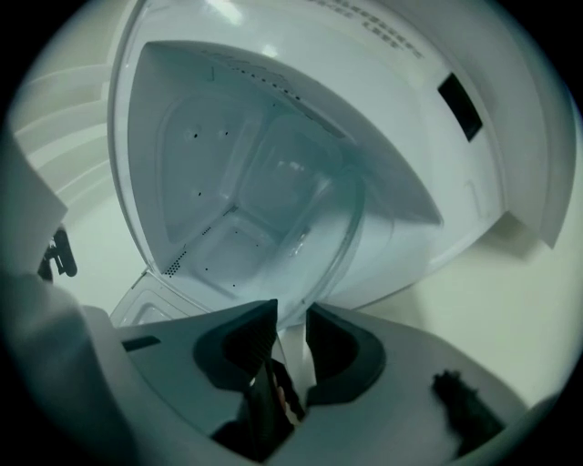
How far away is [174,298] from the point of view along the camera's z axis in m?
0.167

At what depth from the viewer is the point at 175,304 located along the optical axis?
0.166 meters
